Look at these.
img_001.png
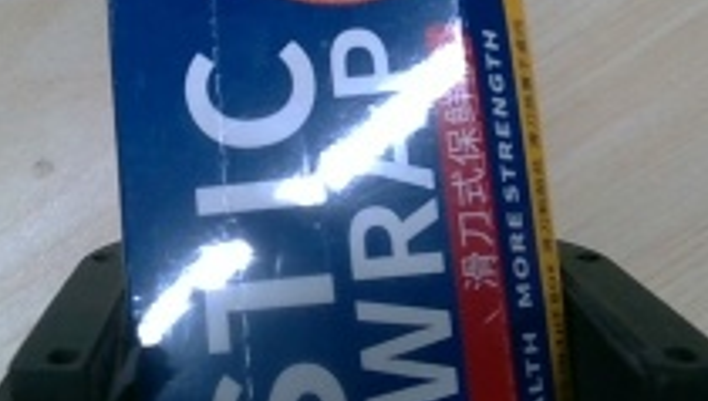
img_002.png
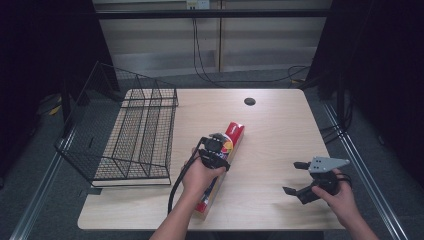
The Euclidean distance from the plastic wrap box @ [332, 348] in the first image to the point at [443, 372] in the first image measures 11 mm.
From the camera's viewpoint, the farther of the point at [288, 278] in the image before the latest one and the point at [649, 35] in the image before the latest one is the point at [649, 35] in the image before the latest one.
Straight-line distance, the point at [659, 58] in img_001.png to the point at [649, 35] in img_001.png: 5 mm.
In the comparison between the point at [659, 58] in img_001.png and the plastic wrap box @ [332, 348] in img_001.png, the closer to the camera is the plastic wrap box @ [332, 348] in img_001.png.
